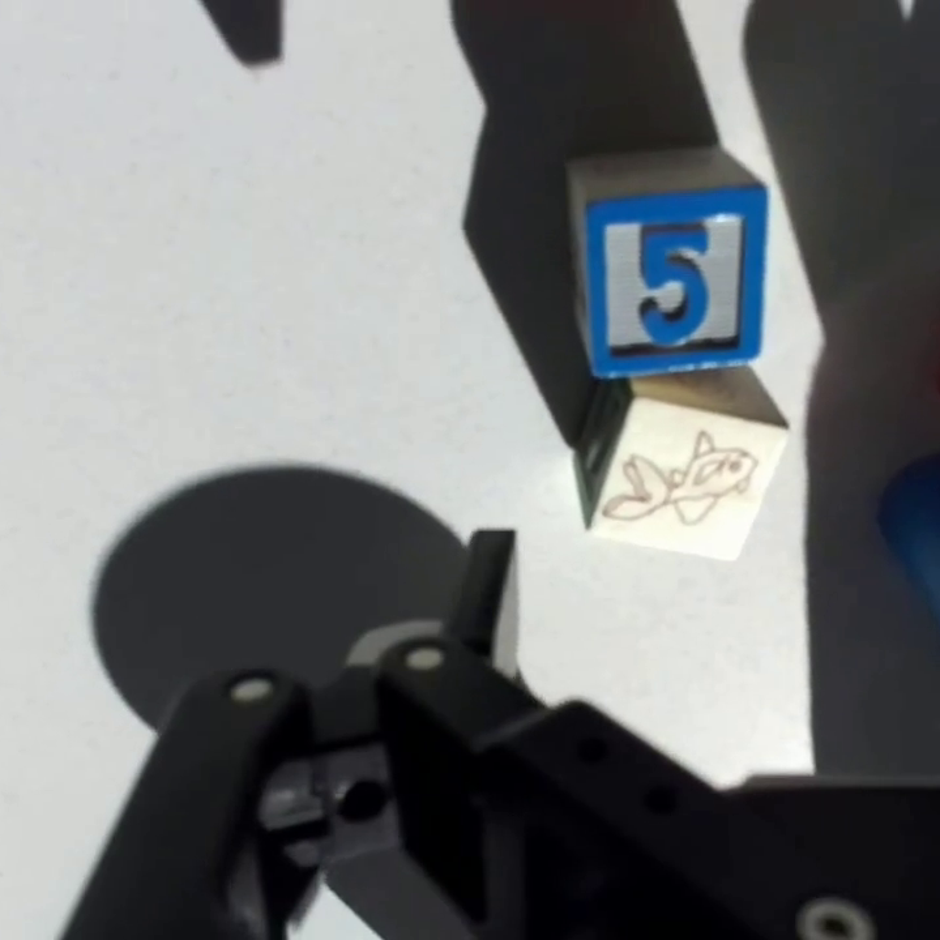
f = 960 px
For the blue-faced cube at (665,206), the width is 3.0 centimetres.
The distance of the fish drawing at (693,487) from the blue-faced cube at (665,206) is about 5.1 centimetres.
The estimated depth of the blue-faced cube at (665,206) from the camera is 14.7 centimetres.
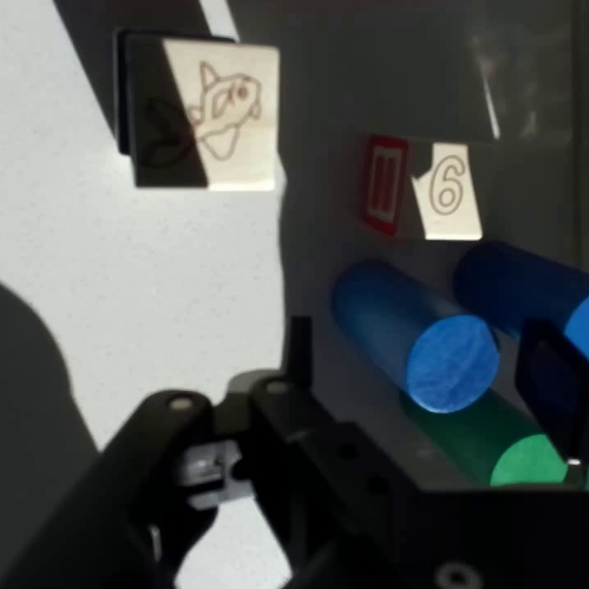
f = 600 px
For the blue block at (430,344), the width is 2.7 centimetres.
The distance of the blue block at (430,344) from the fish drawing at (209,123) is about 8.0 centimetres.
The estimated depth of the green cylinder at (488,436) from the camera is 18.7 centimetres.
